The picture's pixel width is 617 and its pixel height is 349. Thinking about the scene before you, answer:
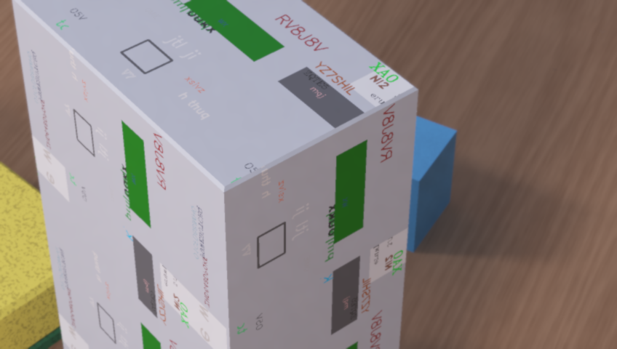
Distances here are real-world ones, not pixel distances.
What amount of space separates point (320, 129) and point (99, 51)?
0.208ft

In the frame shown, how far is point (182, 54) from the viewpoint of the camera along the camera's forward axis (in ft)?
1.307

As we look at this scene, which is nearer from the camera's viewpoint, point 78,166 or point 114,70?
point 114,70

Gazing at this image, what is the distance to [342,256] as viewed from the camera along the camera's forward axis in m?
0.411

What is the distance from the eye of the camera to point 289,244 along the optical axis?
1.286ft

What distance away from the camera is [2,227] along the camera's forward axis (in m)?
0.555

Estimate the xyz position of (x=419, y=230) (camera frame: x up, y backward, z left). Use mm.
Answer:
(-21, -588, -42)

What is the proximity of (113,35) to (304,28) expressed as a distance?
49 mm

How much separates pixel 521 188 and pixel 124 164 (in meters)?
0.251

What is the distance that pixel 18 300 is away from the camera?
530mm

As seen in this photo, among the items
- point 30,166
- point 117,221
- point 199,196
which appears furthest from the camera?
point 30,166

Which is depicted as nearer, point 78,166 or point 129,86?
point 129,86

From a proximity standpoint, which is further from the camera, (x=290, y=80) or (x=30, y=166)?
(x=30, y=166)

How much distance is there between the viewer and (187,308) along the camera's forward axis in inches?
16.22

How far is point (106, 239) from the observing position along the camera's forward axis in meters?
0.438

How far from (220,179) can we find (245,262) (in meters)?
0.028

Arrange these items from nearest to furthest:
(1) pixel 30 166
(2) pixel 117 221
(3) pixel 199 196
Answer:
1. (3) pixel 199 196
2. (2) pixel 117 221
3. (1) pixel 30 166

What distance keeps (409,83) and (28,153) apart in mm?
276

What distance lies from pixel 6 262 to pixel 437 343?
0.154 m

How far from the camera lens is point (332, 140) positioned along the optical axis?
379mm

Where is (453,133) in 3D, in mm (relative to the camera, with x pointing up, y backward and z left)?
(15, -585, -54)

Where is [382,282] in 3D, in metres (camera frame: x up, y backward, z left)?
(-0.030, -0.431, -0.020)

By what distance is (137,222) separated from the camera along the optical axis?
0.414m
